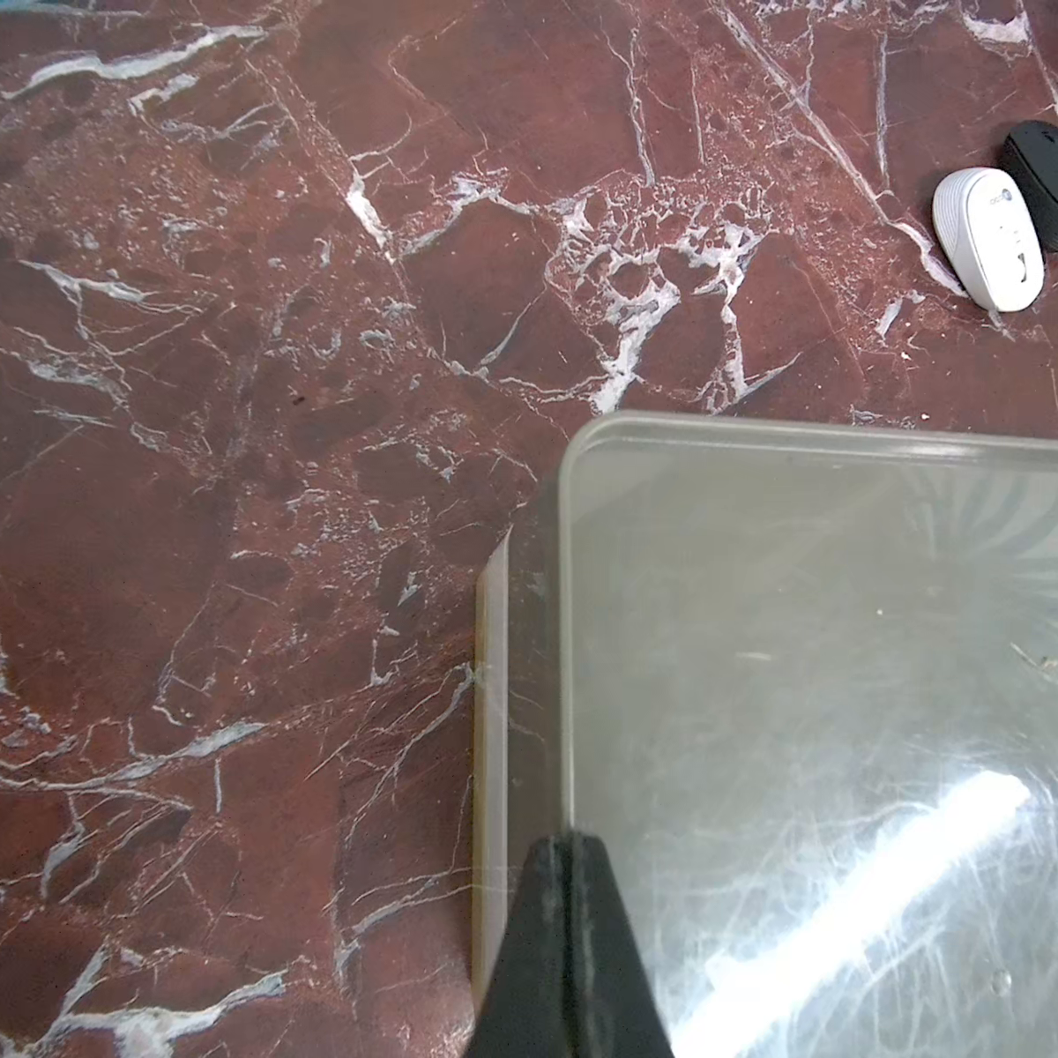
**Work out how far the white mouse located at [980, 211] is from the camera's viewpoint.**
39 cm

